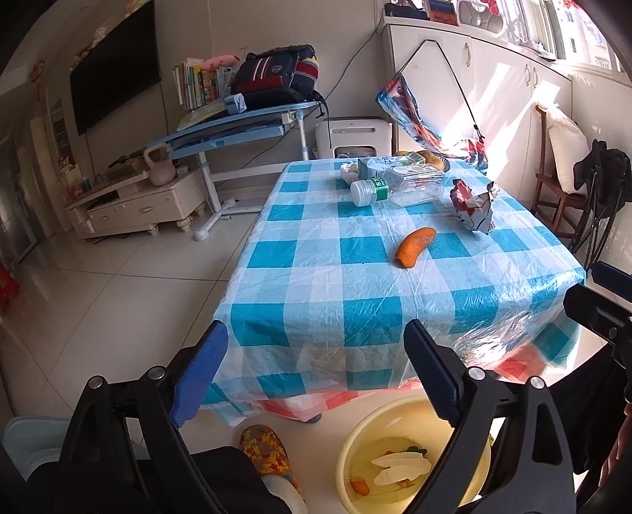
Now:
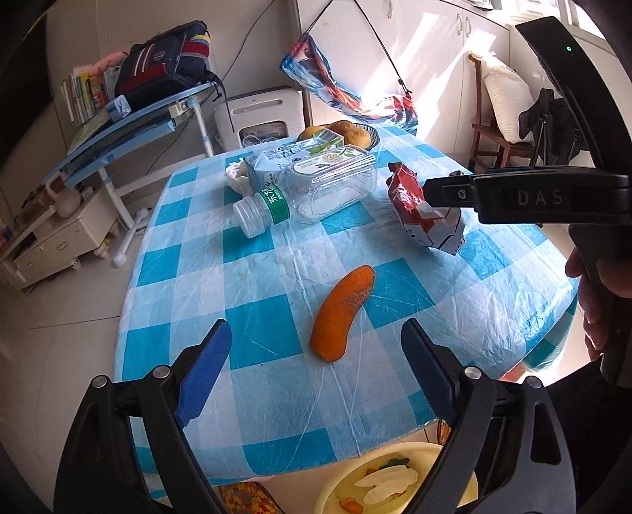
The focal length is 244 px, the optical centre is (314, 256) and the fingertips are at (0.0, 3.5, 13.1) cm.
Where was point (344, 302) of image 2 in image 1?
[417, 239]
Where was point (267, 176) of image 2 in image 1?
[374, 173]
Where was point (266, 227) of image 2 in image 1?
[370, 202]
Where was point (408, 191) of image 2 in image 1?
[463, 195]
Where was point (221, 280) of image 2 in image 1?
[337, 225]
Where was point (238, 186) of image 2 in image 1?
[350, 178]
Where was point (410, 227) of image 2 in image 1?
[461, 213]
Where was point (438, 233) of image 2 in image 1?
[476, 216]
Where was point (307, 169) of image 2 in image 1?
[401, 171]
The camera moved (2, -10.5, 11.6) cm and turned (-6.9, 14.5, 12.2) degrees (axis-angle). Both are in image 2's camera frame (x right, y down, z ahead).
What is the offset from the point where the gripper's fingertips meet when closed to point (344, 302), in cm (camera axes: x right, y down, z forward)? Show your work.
In image 1: (417, 239)
Lens distortion: small
With the camera's turn undone = (417, 239) rotated by (6.9, -14.5, -12.2) degrees = (343, 197)
Parallax in y = 197 - 302 = -105 px
Pixels from centre = 197 - 256 = -59 px
Depth = (focal length * move down - pixels from centre * move ahead) / parallax = (244 * (-10.5) - (-59) * 11.6) / (-105) = (-2562 - (-684.4)) / (-105) = -1877.6 / (-105) = 17.9 cm
Right of the camera = (x - centre x) * depth / focal length = (344 - 314) * 17.9 / 244 = 2.2 cm
Down from the camera = (y - centre y) * depth / focal length = (302 - 256) * 17.9 / 244 = 3.4 cm
From the fingertips = (right, down, depth) - fingertips = (2.2, 3.4, 17.9) - (0.0, 3.5, 13.1) = (2.2, -0.1, 4.8) cm
Between the fingers? no
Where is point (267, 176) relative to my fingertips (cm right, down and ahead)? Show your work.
In image 1: (374, 173)
Lens distortion: too large to triangulate
Depth by eye ~ 25.3 cm
Right of the camera ~ -5.1 cm
Down from the camera ~ -8.7 cm
From the fingertips = (right, down, depth) - fingertips = (-5.1, -8.7, 25.3) - (0.0, 3.5, 13.1) = (-5.1, -12.2, 12.2) cm
Between the fingers? no
